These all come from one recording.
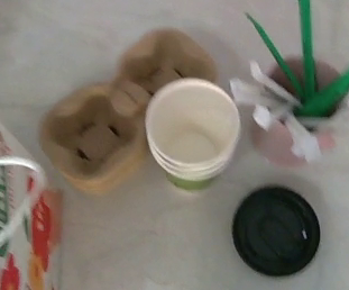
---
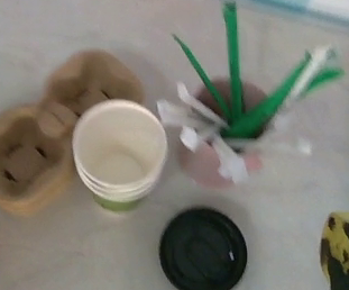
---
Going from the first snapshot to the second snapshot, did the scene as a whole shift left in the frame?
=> yes
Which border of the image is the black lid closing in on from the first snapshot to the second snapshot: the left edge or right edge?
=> left edge
